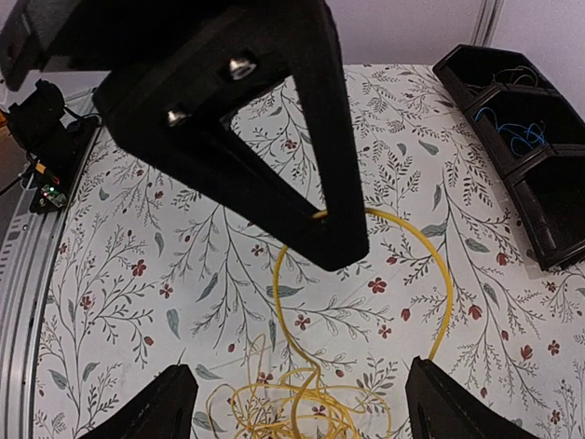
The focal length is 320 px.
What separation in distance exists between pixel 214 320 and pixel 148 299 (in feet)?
0.251

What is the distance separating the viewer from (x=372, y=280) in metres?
0.297

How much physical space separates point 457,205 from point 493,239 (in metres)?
0.058

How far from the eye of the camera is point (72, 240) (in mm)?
340

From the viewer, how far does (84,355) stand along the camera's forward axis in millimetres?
262

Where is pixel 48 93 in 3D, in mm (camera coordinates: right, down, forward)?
(-328, -169, 317)

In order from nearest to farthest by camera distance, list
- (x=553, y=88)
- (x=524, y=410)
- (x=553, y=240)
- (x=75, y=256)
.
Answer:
(x=524, y=410)
(x=553, y=240)
(x=75, y=256)
(x=553, y=88)

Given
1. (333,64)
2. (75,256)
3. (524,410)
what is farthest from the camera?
(75,256)

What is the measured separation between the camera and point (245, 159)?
0.095 meters

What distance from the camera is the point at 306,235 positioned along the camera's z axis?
0.091 m

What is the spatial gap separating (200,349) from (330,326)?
12.1cm

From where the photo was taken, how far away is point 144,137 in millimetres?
74

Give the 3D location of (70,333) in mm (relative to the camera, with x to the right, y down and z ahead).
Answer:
(-244, 125, 275)

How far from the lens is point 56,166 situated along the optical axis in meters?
0.377

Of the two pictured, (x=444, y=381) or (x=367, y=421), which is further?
(x=367, y=421)

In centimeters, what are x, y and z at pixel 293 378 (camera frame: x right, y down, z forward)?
(0.1, 13.7, 25.0)

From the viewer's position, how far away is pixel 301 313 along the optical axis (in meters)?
0.283

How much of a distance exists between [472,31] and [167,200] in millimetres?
642

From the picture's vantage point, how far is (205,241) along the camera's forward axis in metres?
0.330

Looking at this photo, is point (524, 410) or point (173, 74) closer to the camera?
point (173, 74)

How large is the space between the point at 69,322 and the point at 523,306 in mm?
491

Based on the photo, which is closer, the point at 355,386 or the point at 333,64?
the point at 333,64

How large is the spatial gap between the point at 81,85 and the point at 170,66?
68.8 cm
